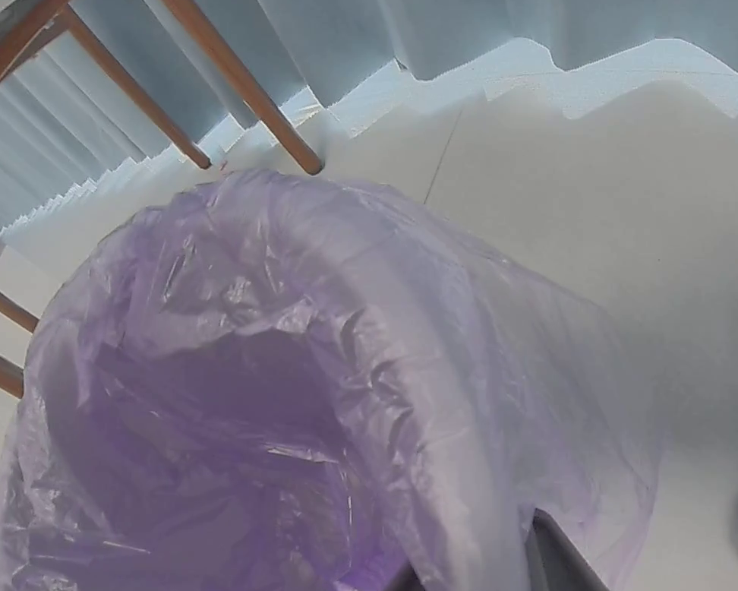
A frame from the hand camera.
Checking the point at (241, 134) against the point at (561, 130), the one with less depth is the point at (561, 130).
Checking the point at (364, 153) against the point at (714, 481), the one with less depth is the point at (714, 481).
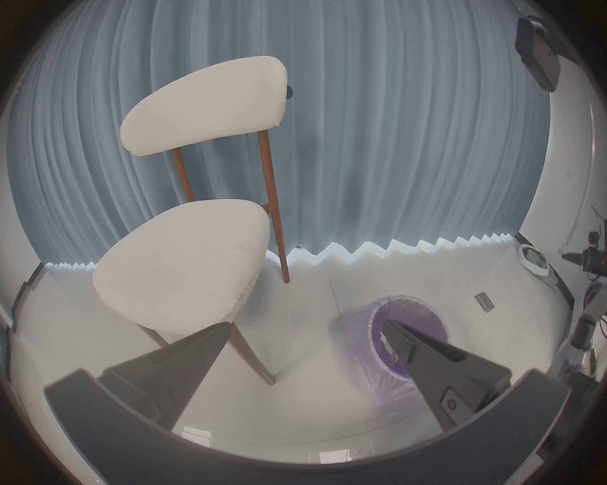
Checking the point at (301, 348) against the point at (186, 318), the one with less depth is the point at (186, 318).
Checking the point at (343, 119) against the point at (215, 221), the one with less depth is the point at (215, 221).
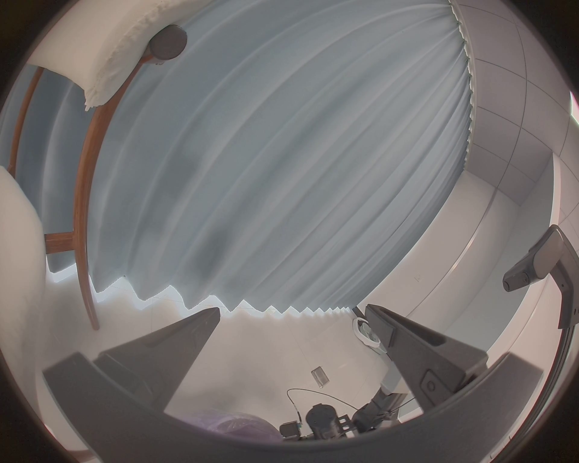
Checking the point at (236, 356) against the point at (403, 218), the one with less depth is the point at (236, 356).
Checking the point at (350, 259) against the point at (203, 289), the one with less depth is the point at (203, 289).
